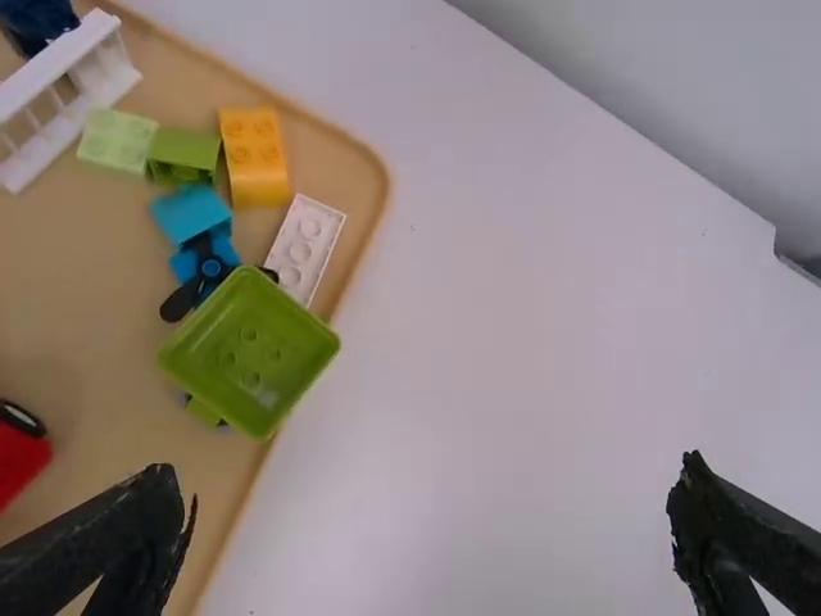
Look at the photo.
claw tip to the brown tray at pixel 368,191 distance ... 260 mm
